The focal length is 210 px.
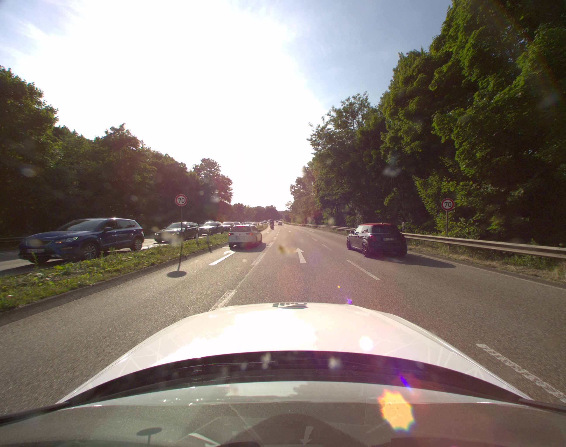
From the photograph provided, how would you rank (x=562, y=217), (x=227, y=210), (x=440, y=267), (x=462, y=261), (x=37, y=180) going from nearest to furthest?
(x=440, y=267), (x=462, y=261), (x=562, y=217), (x=37, y=180), (x=227, y=210)

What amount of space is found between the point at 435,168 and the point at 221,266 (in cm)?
1439

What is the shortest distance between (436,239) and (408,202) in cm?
721

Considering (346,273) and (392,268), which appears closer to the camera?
(346,273)

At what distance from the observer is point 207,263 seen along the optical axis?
27.1 feet

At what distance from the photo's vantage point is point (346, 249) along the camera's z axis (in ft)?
38.2

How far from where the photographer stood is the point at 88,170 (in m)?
25.5

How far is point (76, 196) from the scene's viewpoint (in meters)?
19.4

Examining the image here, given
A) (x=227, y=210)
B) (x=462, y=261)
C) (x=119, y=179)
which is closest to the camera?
(x=462, y=261)

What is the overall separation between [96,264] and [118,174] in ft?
83.9

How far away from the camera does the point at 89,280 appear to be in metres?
5.23

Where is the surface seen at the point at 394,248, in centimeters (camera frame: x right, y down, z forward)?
(353, 83, 695)

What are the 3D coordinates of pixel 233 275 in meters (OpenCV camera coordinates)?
(-1.61, 1.57, 6.36)

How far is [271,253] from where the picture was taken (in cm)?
1057

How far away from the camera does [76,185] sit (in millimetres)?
19309

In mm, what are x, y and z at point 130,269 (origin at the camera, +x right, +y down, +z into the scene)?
(-4852, 1429, 6545)

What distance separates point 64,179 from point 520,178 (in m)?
29.3

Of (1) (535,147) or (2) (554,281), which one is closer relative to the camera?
(2) (554,281)

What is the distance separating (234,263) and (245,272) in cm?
161

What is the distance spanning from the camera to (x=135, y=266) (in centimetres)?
680

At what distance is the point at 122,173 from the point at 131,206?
5589 millimetres

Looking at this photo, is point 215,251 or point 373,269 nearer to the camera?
point 373,269

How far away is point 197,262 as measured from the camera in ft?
28.5
